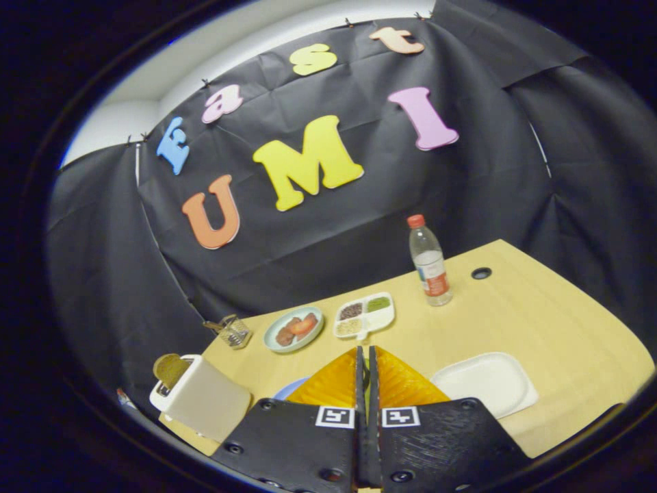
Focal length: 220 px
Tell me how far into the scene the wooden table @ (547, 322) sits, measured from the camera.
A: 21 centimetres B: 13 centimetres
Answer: A
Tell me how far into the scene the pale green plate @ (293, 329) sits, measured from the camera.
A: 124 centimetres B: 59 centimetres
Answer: B
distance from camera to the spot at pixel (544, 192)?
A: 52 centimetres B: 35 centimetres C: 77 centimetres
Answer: A
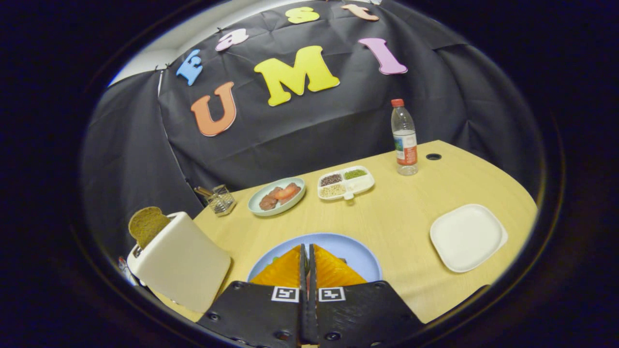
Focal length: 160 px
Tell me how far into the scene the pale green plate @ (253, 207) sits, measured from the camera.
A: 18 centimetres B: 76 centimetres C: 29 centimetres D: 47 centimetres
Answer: D
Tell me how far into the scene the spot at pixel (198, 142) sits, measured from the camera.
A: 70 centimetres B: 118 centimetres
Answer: A
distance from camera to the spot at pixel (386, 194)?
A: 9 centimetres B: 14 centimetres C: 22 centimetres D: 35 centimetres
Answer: D
